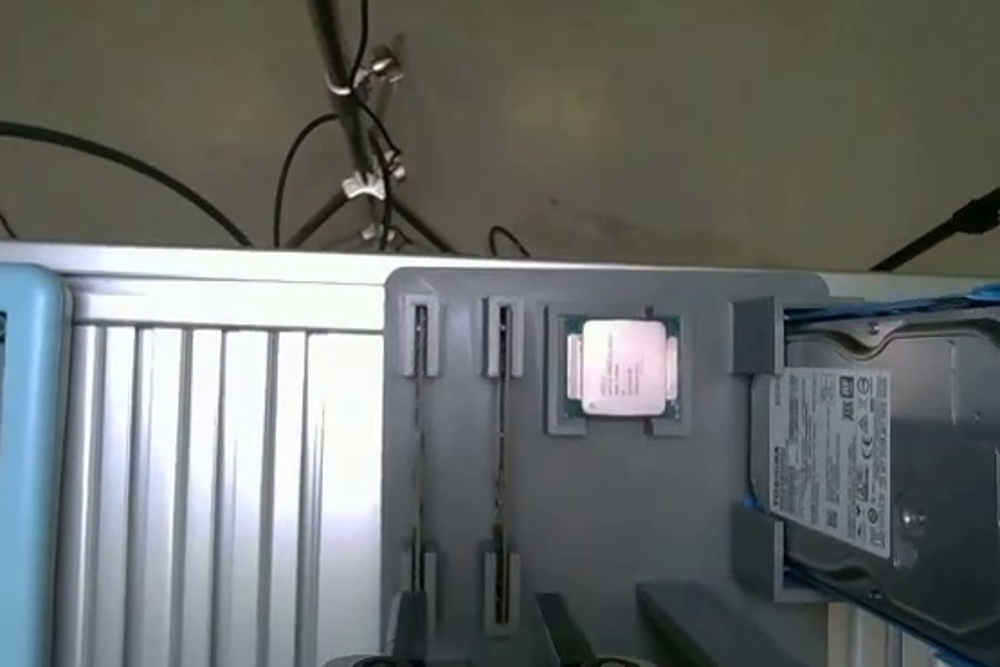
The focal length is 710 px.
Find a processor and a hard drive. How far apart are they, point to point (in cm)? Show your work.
Processor: pixel (622, 372), depth ≈ 31.2 cm
Hard drive: pixel (874, 465), depth ≈ 23.6 cm
Gap across the image ≈ 7.0 cm
Depth gap = 31.2 - 23.6 = 7.6 cm
Total distance = √(gap across the image² + depth gap²) = √(7.0² + 7.6²) = 10.3 cm
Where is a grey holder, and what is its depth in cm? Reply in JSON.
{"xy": [622, 520], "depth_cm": 32.4}
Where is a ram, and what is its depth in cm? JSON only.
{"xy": [500, 447], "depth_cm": 32.1}
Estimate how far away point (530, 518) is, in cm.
32.3
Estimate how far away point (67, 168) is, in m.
1.162
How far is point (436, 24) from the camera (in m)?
1.192
